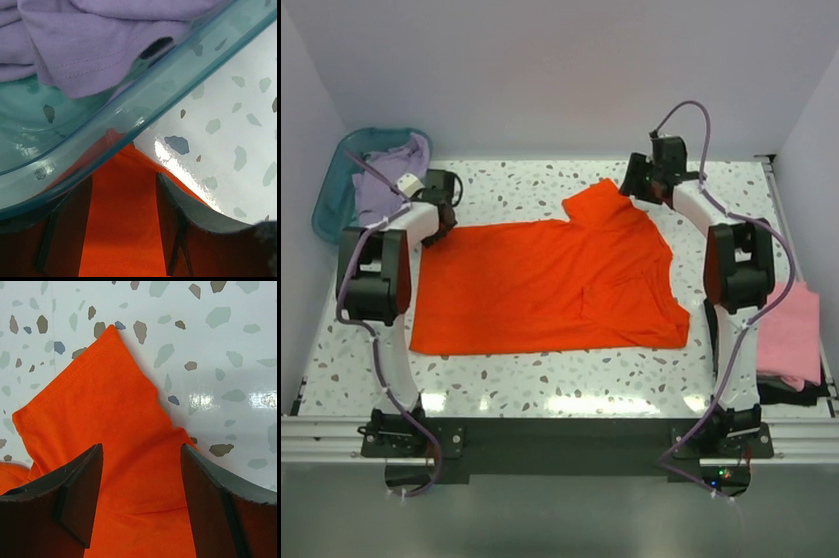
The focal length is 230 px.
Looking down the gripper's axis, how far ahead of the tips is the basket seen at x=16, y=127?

Close to 2.6 cm.

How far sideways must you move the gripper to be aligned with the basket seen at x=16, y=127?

That's 7.1 cm left.

